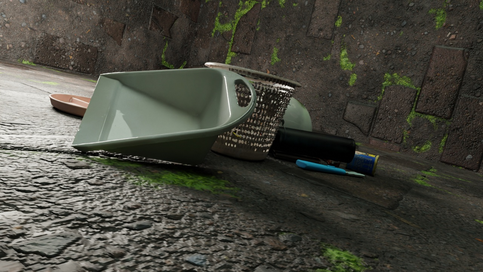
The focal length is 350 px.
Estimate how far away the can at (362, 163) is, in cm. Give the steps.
Edges: (346, 164), (375, 171)
Actual span parallel to the image plane ≈ 8.8 cm
Apparent span = √((375 − 346)² + (171 − 164)²) = 30 px
Distance from the camera = focal length × actual span ÷ apparent span = 350 × 8.8 ÷ 30 = 102.7 cm
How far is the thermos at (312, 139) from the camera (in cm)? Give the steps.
Edges: (275, 136), (355, 148)
Actual span parallel to the image plane ≈ 21.7 cm
Apparent span = √((355 − 275)² + (148 − 136)²) = 81 px
Distance from the camera = focal length × actual span ÷ apparent span = 350 × 21.7 ÷ 81 = 93.8 cm
